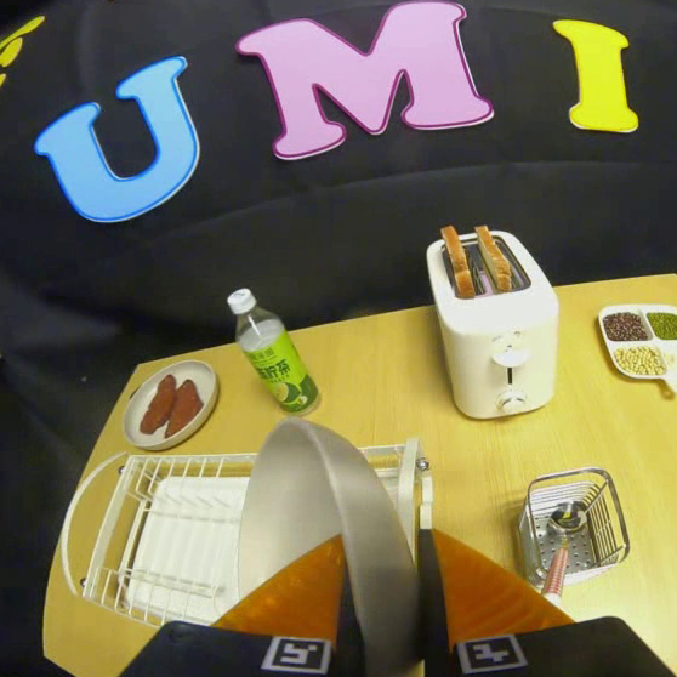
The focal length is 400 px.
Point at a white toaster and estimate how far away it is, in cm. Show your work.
Pixel: (498, 323)
Edge pixels: (441, 334), (557, 310)
Size in the image = sqrt((557 - 441)^2 + (334 - 310)^2) = 118 px
Actual size: about 11.5 cm
Distance = focal length * actual size / size in the image = 400 * 11.5 / 118 = 39.0 cm
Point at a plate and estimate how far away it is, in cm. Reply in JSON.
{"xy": [189, 368], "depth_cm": 62.6}
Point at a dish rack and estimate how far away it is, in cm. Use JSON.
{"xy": [158, 574], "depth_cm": 35.8}
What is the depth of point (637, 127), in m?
0.487
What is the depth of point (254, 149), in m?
0.466
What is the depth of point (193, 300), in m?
0.652
